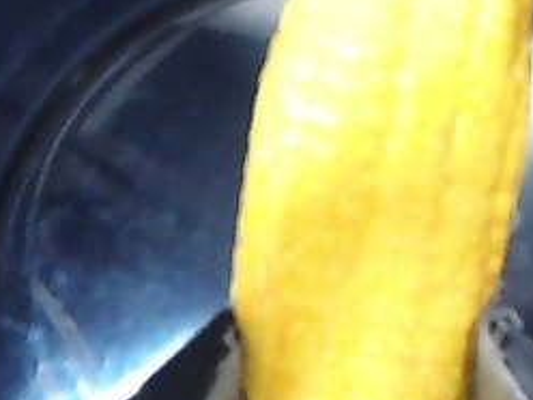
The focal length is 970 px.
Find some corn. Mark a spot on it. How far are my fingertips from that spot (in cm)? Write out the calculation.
Where the fingertips would meet: pixel (369, 334), depth ≈ 13.4 cm
Corn: pixel (392, 95), depth ≈ 11.8 cm
Forward = object depth − fingertip depth = 11.8 − 13.4 = -1.6 cm
Right of the fingertips ≈ 0.3 cm
Down from the fingertips ≈ -3.2 cm
Distance = √(forward² + right² + down²) = √((-1.6)² + 0.3² + (-3.2)²) = 3.6 cm
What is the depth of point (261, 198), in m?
0.12
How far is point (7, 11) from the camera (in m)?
0.17
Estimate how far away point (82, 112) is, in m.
0.19
